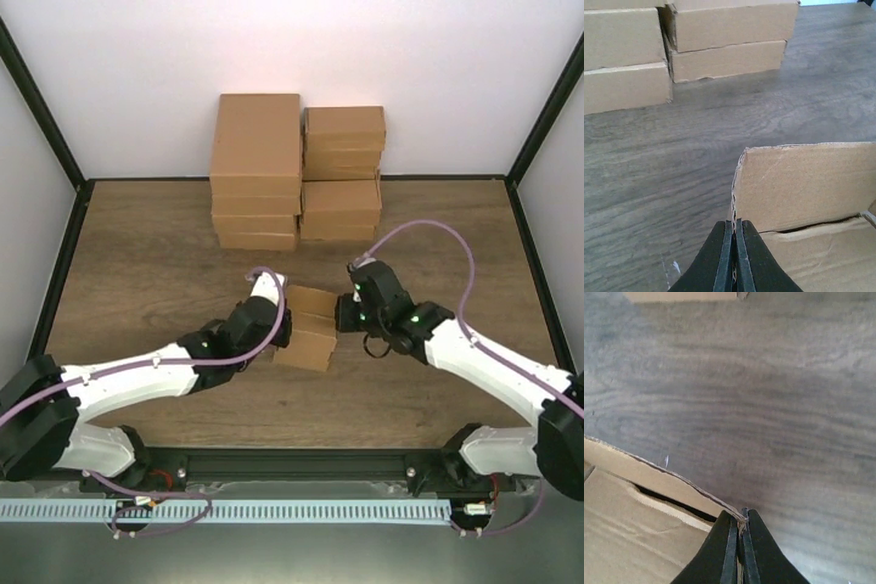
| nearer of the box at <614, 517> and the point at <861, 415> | the box at <614, 517> |
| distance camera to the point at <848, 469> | 20.0 cm |
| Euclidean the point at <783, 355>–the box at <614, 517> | 21.0 cm |
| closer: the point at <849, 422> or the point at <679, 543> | the point at <679, 543> |
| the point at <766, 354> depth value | 25.4 cm |
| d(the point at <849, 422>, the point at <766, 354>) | 11.1 cm |
